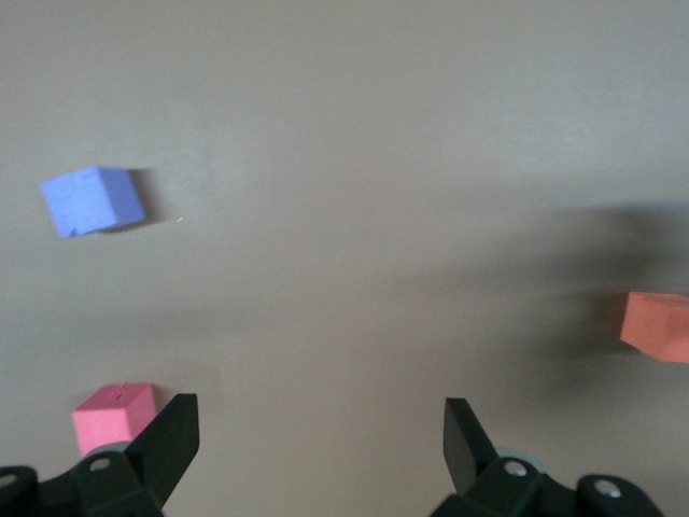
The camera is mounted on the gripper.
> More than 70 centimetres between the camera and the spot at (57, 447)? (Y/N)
N.
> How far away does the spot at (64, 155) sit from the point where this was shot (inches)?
The camera is 17.9 inches from the spot at (64, 155).
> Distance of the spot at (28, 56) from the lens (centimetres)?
Roughly 43.7 centimetres from the viewpoint.
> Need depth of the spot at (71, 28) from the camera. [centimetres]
Somewhere near 43.1 centimetres.
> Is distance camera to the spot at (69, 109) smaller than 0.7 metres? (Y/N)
Y.
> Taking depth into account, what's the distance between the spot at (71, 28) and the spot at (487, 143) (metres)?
Around 0.453 metres, point to point.
